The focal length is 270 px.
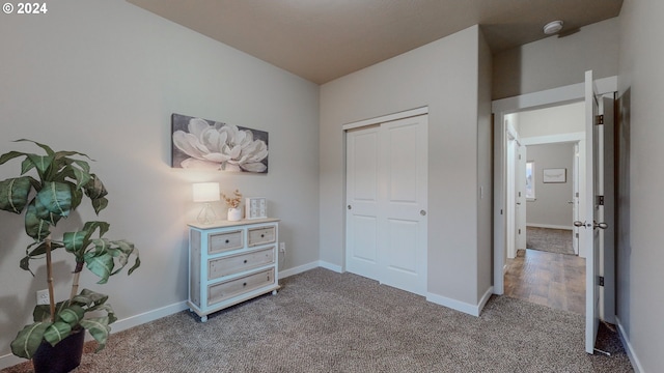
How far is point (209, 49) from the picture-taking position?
2670 mm

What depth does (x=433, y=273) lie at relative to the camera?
2705 millimetres

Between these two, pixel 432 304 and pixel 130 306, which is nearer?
pixel 130 306

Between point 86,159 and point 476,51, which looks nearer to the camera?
point 86,159

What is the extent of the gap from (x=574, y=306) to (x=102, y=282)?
12.7 ft

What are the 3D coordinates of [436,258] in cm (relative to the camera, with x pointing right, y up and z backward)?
(105, -73, -270)

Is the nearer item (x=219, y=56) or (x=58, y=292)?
(x=58, y=292)

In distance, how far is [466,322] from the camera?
89.9 inches

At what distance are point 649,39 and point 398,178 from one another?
6.60 ft

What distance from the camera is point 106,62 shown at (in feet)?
6.79

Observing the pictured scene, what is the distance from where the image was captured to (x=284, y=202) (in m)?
3.41

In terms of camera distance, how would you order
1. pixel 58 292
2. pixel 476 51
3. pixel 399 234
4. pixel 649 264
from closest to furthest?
pixel 649 264 → pixel 58 292 → pixel 476 51 → pixel 399 234

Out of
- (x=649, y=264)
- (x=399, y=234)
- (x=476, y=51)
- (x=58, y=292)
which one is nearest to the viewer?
(x=649, y=264)

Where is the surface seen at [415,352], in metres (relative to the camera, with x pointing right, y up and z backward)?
(0.59, -1.17, -1.87)

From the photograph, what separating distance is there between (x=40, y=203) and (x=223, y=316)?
5.04ft

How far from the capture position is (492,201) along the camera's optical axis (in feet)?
9.66

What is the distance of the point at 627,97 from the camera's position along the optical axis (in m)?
1.99

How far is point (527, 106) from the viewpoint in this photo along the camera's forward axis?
2729 mm

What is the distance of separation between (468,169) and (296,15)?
6.80 feet

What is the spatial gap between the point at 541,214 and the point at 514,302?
6379 mm

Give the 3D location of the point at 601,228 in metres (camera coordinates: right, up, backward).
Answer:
(2.05, -0.32, -2.03)

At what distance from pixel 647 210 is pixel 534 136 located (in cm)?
439

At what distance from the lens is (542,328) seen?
2.18m
